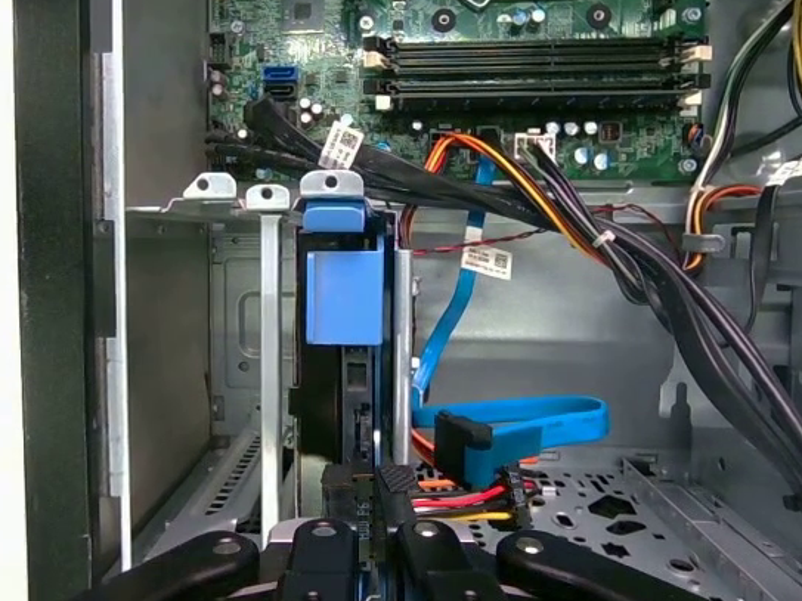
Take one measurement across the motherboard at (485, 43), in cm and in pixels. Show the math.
Actual size ≈ 23.8 cm
Opposite edges: (210, 43), (705, 43)
Apparent size = 705 - 210 = 495 px
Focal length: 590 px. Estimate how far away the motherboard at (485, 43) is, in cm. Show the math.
Distance = focal length · actual size / apparent size = 590 · 23.8 / 495 = 28.4 cm
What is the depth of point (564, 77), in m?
0.28
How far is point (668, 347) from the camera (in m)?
0.31
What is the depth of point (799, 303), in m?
0.27
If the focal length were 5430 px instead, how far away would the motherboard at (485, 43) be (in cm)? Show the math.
Distance = focal length · actual size / apparent size = 5430 · 23.8 / 495 = 261.1 cm
